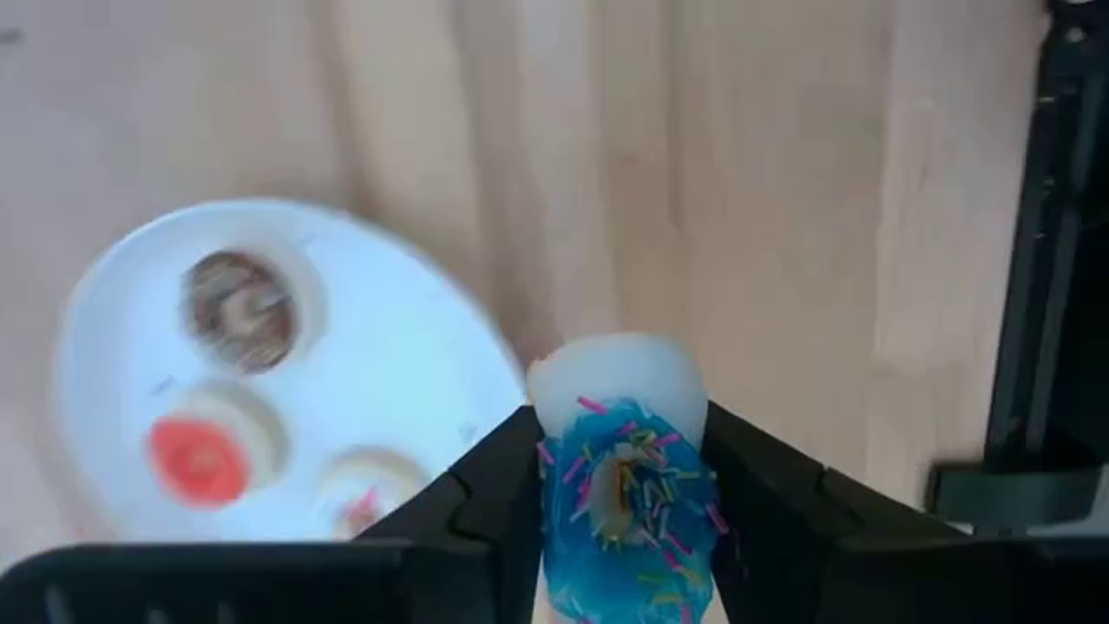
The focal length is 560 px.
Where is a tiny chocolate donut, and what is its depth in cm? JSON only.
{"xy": [236, 293], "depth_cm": 20.2}
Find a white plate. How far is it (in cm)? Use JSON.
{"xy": [399, 380], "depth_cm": 22.4}
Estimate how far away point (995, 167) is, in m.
0.180
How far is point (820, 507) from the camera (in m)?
0.065
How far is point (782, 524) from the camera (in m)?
0.068
